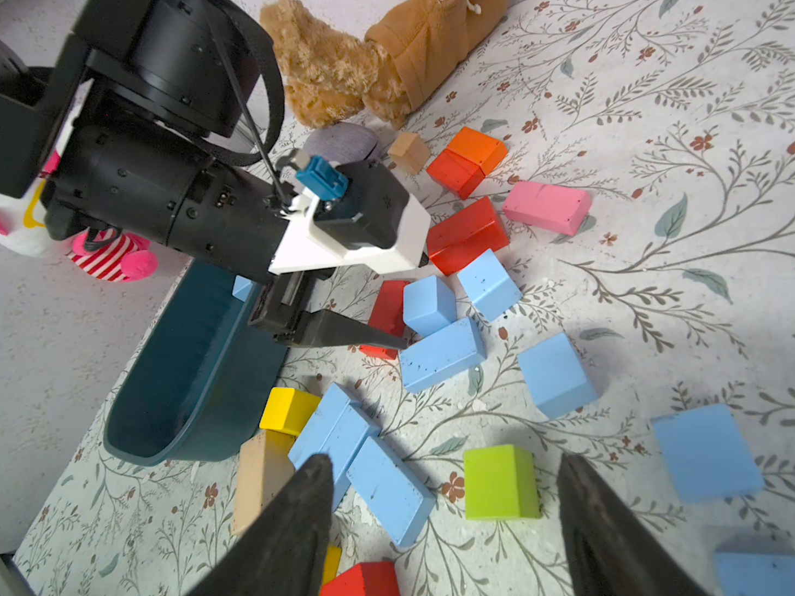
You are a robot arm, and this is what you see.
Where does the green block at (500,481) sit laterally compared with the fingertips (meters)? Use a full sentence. With respect to the gripper tips, the lateral displacement of the green block at (500,481) is 0.026 m to the right.
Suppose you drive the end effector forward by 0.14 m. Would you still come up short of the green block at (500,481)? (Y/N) N
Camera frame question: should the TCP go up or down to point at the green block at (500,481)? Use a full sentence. To point right at the green block at (500,481), the image-frame shift for the gripper is down.
